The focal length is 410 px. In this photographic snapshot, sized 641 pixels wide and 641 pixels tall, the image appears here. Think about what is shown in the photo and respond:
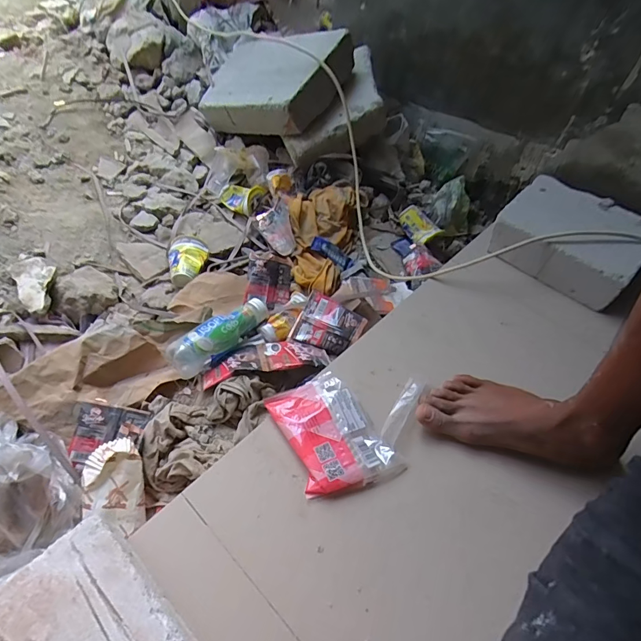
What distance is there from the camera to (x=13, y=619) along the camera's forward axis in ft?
1.093

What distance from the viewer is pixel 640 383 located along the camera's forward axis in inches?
15.98

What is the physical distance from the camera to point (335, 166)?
2.891ft

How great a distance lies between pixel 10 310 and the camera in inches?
24.02

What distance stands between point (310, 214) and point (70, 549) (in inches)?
25.96

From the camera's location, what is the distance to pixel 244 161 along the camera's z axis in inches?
34.68

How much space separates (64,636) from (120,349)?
360mm

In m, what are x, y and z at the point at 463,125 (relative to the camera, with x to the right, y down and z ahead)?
(0.301, -0.413, 0.909)

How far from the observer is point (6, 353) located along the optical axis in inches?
22.88

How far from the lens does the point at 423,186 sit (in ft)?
3.168

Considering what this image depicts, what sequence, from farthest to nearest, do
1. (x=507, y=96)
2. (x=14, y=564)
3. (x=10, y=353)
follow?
(x=507, y=96)
(x=10, y=353)
(x=14, y=564)

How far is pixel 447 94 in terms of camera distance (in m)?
0.889

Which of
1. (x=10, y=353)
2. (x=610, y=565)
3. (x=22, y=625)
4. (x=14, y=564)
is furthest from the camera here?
(x=10, y=353)

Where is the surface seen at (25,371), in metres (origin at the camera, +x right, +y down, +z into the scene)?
(-0.409, 0.071, 0.543)

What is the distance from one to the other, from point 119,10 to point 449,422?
1.292 meters

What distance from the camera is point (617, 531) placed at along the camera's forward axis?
0.920 feet

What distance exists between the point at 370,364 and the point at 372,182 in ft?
1.568

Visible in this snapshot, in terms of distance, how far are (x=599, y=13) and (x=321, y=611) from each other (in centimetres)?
95.5

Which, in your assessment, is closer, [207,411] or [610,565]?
[610,565]

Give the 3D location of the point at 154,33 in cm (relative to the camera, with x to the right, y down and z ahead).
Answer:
(-40.1, -68.9, 99.2)

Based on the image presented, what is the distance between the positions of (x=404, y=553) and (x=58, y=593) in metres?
0.351

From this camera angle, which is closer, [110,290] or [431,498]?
[431,498]
